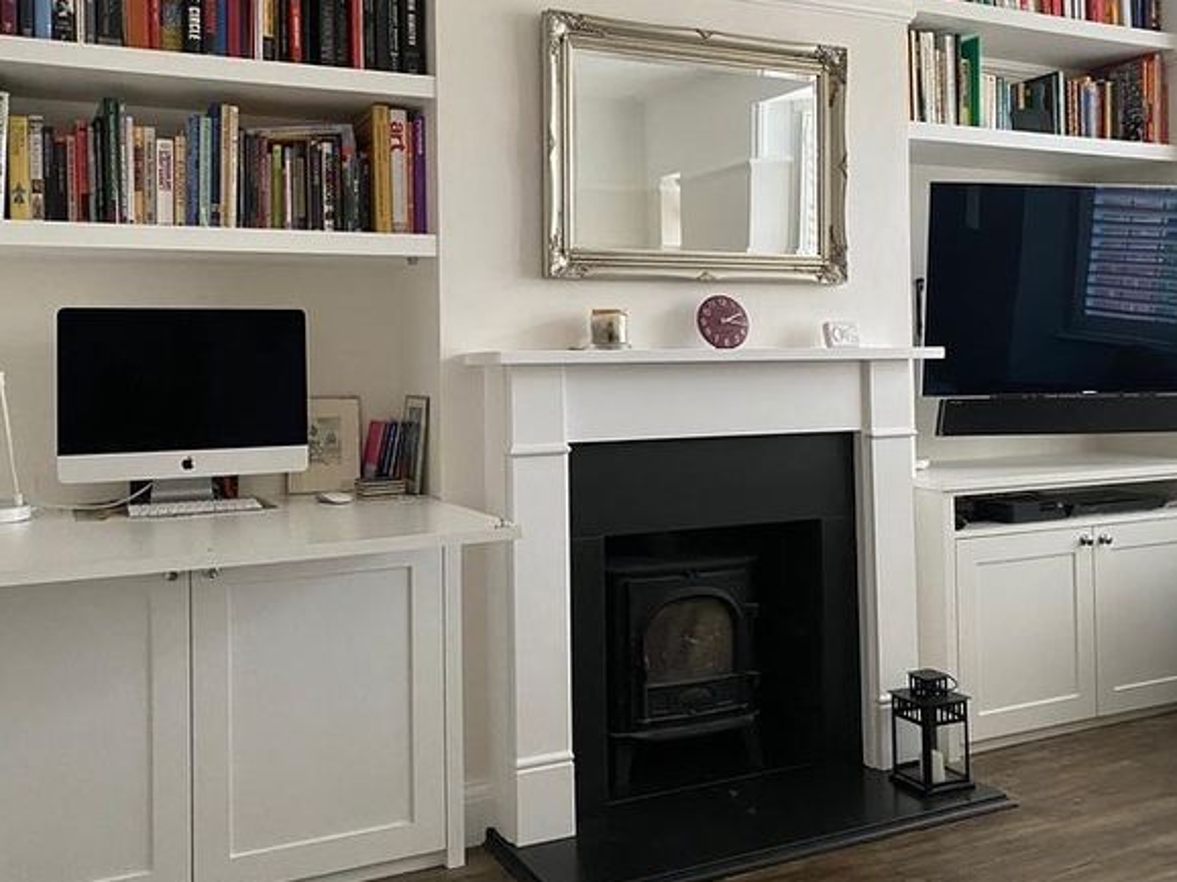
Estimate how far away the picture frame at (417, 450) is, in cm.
300.8
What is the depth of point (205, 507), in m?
2.734
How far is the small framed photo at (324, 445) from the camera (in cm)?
305.9
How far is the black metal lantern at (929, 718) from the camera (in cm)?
311.9
